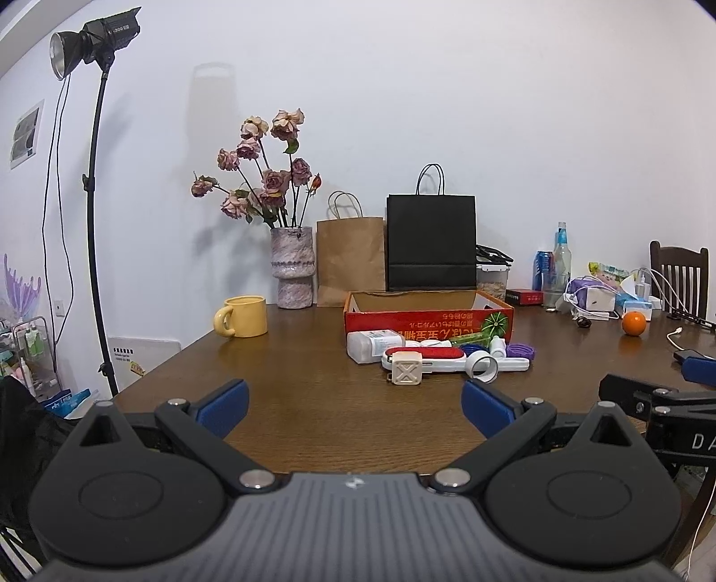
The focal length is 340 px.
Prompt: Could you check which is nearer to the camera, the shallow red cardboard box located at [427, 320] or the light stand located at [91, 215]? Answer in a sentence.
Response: Looking at the shallow red cardboard box located at [427, 320] and the light stand located at [91, 215], what sits nearer the lens is the shallow red cardboard box.

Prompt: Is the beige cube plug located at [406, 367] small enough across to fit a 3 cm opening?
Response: No

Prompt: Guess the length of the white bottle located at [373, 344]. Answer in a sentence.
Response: The longest measurement of the white bottle located at [373, 344] is around 9.5 cm.

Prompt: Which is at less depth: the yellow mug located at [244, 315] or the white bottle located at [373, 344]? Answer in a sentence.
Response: From the camera's viewpoint, the closer of the yellow mug located at [244, 315] and the white bottle located at [373, 344] is the white bottle.

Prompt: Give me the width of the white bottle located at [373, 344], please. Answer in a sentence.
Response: The estimated width of the white bottle located at [373, 344] is 5.3 cm.

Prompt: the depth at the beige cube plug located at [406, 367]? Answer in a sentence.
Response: From where the picture was taken, the beige cube plug located at [406, 367] is about 45.8 cm away.

